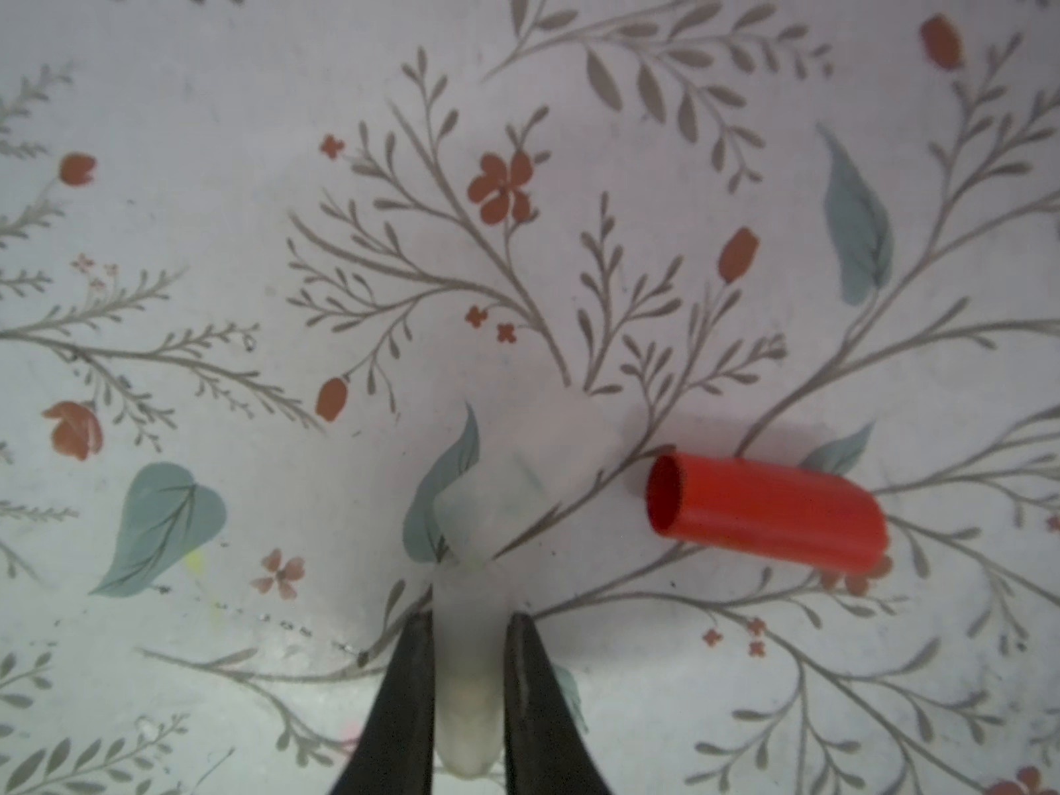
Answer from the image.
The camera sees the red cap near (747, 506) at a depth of 8.1 cm.
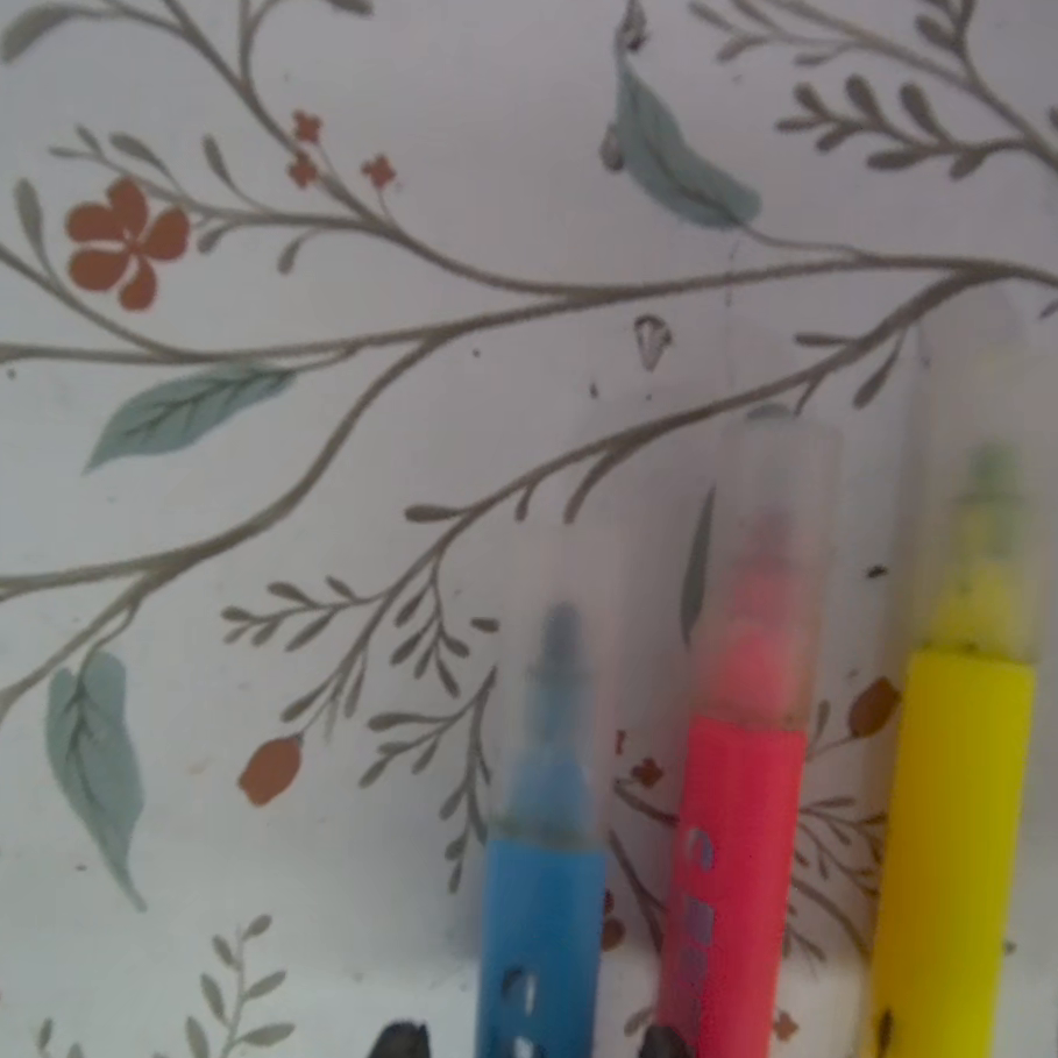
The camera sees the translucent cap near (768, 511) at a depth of 10.7 cm.
